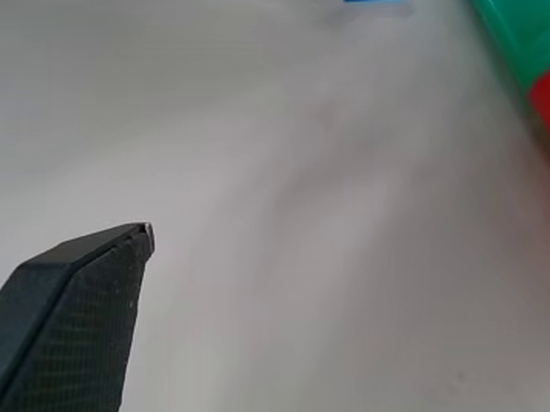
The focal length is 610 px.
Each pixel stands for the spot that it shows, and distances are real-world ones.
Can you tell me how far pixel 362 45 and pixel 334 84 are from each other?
2.9 centimetres

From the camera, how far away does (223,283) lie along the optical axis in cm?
20.1

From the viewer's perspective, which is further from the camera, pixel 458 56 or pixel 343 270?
pixel 458 56

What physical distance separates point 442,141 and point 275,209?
2.90 inches

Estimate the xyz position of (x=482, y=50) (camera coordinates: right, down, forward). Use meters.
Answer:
(0.095, -0.071, 0.269)

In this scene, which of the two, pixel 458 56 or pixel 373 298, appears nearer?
pixel 373 298

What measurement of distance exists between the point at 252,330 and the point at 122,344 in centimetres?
10.3

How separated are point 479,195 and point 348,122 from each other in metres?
0.06

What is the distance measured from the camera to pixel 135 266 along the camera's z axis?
9.6cm

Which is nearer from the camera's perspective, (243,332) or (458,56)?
(243,332)

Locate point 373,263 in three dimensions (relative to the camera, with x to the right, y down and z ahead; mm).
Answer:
(33, 19, 205)

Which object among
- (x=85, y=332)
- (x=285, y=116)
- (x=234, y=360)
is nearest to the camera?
(x=85, y=332)

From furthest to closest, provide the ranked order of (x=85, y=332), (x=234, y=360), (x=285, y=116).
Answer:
(x=285, y=116), (x=234, y=360), (x=85, y=332)

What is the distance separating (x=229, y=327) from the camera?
19.1cm

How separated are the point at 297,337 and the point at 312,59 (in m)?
0.13

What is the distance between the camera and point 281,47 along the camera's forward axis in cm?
26.9

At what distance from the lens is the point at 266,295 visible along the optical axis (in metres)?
0.20

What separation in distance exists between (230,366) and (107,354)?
0.10 metres

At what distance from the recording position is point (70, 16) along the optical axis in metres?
0.27

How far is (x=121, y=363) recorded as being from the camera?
9.1 cm

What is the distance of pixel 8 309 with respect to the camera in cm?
7.0

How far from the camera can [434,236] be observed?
8.30 inches

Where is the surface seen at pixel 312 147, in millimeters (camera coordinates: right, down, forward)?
(15, -23, 236)
